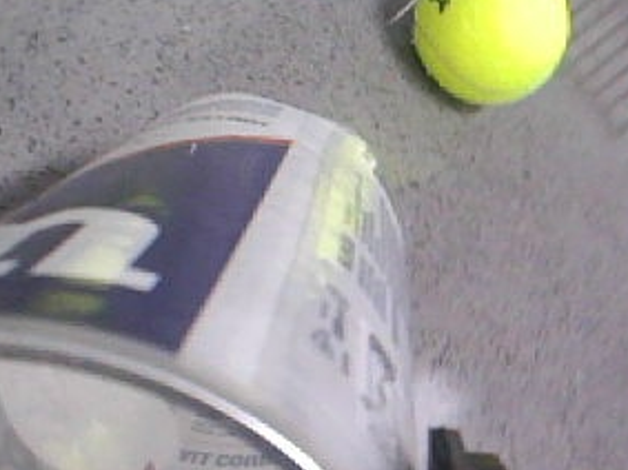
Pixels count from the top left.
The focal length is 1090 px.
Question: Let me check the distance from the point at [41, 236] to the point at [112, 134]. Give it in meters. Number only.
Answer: 0.220

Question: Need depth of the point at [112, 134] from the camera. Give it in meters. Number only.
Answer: 0.338

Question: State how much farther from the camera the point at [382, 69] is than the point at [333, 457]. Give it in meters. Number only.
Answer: 0.356

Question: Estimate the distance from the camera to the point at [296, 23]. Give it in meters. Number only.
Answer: 0.434

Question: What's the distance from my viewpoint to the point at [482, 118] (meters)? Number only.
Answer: 0.489

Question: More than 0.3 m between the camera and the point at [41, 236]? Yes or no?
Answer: No.

